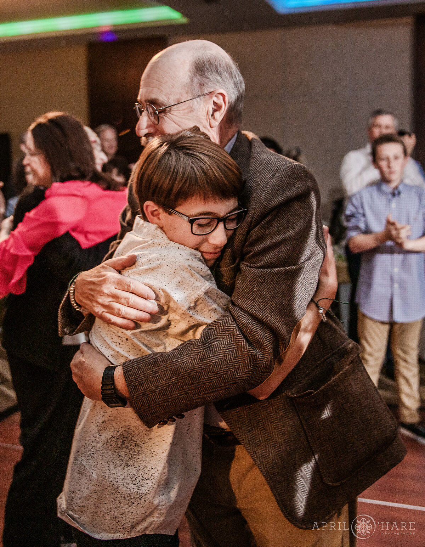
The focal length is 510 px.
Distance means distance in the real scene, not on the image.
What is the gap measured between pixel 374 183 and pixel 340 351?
2945mm

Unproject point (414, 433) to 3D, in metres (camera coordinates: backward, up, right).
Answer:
(-3.45, -1.08, 1.37)

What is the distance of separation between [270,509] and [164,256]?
64cm

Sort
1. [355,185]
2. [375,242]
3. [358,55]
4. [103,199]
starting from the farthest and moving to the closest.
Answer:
[358,55]
[355,185]
[375,242]
[103,199]

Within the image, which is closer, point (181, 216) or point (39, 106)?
point (181, 216)

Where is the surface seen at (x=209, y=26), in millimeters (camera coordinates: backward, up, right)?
(-6305, 3056, -42)

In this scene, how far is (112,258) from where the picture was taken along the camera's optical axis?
44.8 inches

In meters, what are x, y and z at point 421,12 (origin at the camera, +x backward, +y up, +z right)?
(-5.97, 3.05, 2.45)

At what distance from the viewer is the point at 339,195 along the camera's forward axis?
6.68 meters

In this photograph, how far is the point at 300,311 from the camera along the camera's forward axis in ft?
3.33

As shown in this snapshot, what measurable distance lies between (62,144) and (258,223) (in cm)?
149

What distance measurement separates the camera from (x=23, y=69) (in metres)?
7.80

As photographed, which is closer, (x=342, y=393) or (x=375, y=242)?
(x=342, y=393)

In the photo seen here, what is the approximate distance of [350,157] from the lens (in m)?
4.61

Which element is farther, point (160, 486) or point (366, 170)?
point (366, 170)

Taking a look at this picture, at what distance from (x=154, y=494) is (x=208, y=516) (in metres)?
0.34

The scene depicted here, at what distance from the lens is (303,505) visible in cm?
111

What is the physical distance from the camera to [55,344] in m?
2.16

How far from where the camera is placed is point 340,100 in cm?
651

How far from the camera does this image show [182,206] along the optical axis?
40.6 inches

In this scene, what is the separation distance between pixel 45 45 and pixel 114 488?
777cm

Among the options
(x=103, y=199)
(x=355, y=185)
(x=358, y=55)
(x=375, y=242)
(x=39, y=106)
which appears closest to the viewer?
(x=103, y=199)

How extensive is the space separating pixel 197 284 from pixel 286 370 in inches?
10.9
